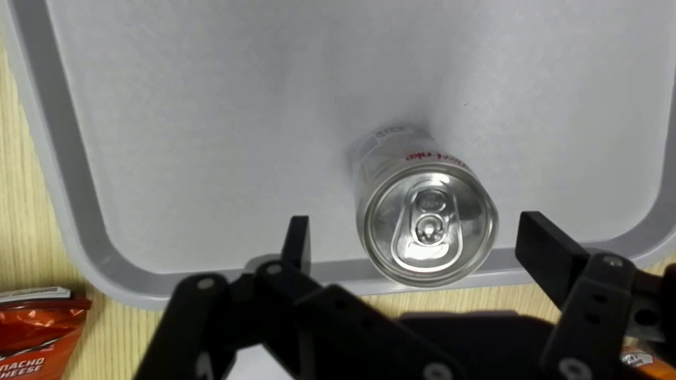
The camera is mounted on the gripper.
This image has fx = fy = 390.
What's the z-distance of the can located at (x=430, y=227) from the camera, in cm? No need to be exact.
Depth: 15 centimeters.
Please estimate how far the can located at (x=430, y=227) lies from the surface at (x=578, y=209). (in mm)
167 millimeters or so.
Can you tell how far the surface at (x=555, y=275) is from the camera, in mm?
Maybe 131 millimeters.
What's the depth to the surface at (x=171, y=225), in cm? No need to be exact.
26 centimeters, roughly.
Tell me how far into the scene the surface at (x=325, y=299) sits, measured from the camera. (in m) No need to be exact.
The camera is 0.09 meters from the surface at (x=325, y=299).
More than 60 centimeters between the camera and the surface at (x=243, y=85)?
No.
